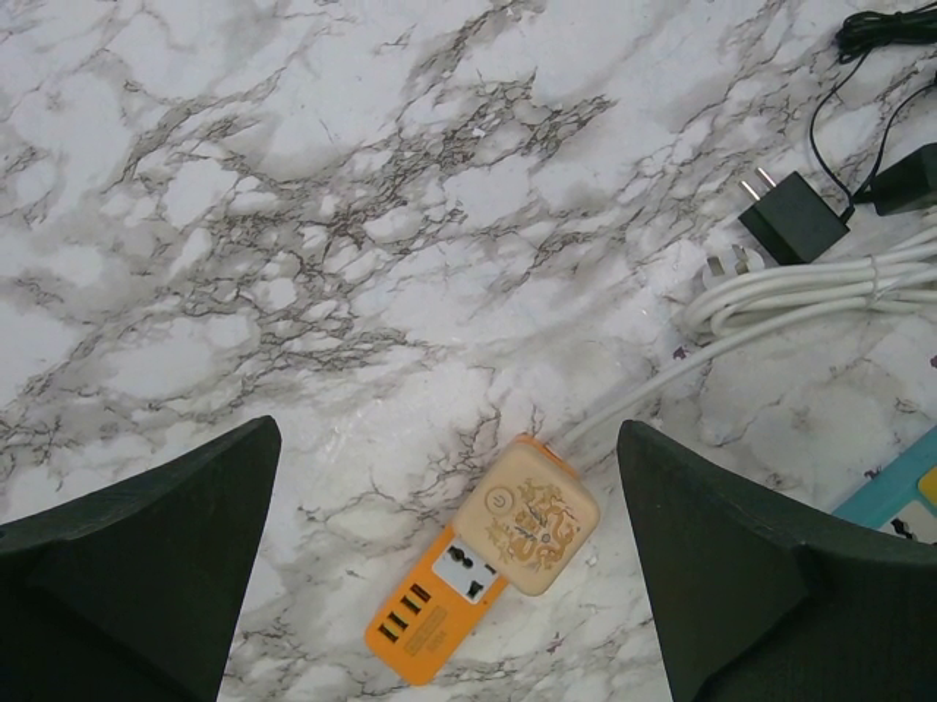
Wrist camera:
Distance from the end of the fingers to the teal power strip at [896, 503], please. [millimeters] -> 299 mm
In the photo, does the black plug adapter at [795, 225] appear to the left of the hand? Reply YES or NO. -> NO
Check the distance from my fingertips to the beige cube adapter at [529, 515]. [millimeters] -> 144 mm
Quick check: fingertips to the black plug adapter at [795, 225], along the approach axis, how far, in millimeters? -> 193 mm
